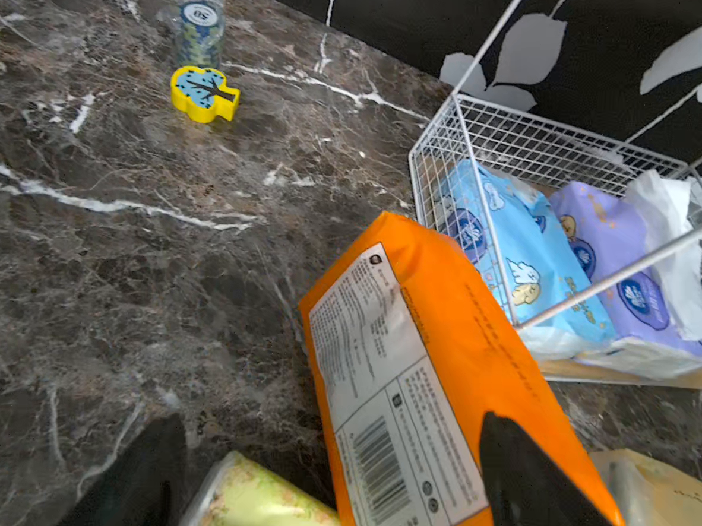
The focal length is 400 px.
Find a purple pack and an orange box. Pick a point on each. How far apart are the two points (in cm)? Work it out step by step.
Purple pack: pixel (601, 223), depth: about 32.8 cm
Orange box: pixel (419, 359), depth: about 18.6 cm
Gap across the image: about 18.6 cm
Depth gap = 32.8 - 18.6 = 14.2 cm
Total distance = sqrt(gap across the image^2 + depth gap^2) = sqrt(18.6^2 + 14.2^2) = 23.4 cm
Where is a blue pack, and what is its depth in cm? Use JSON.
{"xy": [542, 268], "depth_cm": 29.2}
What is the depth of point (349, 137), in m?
0.392
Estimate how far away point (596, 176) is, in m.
0.511
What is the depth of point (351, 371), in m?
0.217
